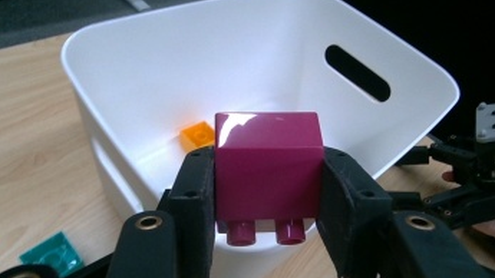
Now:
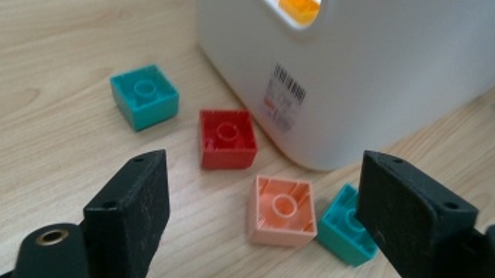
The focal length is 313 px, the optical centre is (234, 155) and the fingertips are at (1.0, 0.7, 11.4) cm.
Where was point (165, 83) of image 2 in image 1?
[71, 249]
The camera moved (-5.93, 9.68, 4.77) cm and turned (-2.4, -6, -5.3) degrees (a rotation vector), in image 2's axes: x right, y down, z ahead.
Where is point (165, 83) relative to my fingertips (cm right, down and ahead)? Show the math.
In image 1: (71, 249)
Lens distortion: small
Without the rotation = (71, 249) rotated by (2.4, 6, 5.3) degrees = (105, 218)
Parallax in y = 218 - 83 = 135 px
Pixels from centre = 218 - 155 = 63 px
Depth = (focal length · move down - pixels from centre · move ahead) / parallax = (313 · 9.68 - 63 · 4.77) / 135 = (3029.84 - 300.51) / 135 = 2729.33 / 135 = 20.2 cm
Right of the camera = (x - centre x) · depth / focal length = (165 - 234) · 20.2 / 313 = -4.5 cm
Down from the camera = (y - centre y) · depth / focal length = (83 - 155) · 20.2 / 313 = -4.6 cm
Offset = (right, down, depth) - fingertips = (-4.5, -4.6, 20.2) - (1.0, 0.7, 11.4) = (-5.5, -5.3, 8.8) cm
Would closing now pinch that exact spot? no
